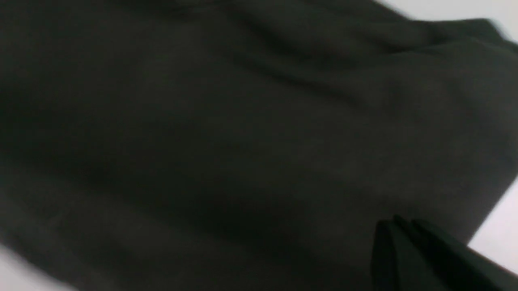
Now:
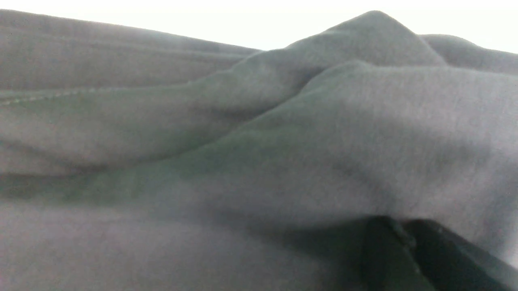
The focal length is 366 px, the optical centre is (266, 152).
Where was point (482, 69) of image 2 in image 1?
out of view
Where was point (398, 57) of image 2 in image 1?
out of view
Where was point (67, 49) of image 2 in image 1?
out of view
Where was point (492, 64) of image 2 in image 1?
out of view
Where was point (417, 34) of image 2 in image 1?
out of view
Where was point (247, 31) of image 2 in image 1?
out of view
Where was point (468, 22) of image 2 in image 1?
out of view
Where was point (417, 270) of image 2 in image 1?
on the gripper
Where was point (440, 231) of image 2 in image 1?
on the gripper
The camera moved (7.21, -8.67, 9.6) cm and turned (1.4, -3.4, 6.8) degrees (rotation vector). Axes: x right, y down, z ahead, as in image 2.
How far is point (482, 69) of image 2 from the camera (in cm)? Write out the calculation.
In image 1: out of view, so can't triangulate
Depth: about 12.4 cm
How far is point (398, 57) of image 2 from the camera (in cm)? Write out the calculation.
In image 1: out of view, so can't triangulate
Depth: about 12.2 cm
